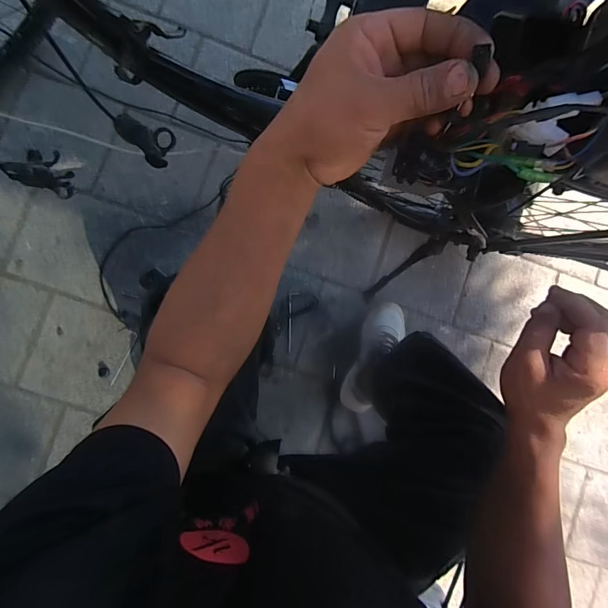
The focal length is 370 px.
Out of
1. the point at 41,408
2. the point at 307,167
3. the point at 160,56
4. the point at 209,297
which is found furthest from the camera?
the point at 41,408

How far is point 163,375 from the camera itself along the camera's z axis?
30.9cm

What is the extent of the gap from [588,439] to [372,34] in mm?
1146

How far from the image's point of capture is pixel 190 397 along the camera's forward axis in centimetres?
30.9

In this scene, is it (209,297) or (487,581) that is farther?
(487,581)

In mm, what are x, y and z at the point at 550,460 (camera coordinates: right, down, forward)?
(235, 149, 353)

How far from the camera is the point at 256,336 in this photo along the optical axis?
1.164 ft

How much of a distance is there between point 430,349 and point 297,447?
0.452m

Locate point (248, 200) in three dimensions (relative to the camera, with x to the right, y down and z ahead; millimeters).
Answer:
(-42, -78, 281)

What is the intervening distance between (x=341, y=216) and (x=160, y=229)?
0.414 m

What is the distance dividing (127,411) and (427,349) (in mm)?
471

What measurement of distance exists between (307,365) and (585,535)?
898 mm

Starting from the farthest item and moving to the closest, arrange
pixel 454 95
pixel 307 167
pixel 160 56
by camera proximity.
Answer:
pixel 160 56 > pixel 307 167 > pixel 454 95

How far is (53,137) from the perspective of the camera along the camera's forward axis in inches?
30.98

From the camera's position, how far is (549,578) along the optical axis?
359 millimetres

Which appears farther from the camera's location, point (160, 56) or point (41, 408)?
point (41, 408)

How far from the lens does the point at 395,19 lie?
226 millimetres

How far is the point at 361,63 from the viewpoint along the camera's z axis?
0.233 m

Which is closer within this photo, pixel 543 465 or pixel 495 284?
pixel 543 465

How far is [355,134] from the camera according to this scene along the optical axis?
235 mm

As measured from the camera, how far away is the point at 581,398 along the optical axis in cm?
31.9

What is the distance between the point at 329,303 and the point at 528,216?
0.433m

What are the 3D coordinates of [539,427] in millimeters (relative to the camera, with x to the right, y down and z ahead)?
(217, 113, 341)
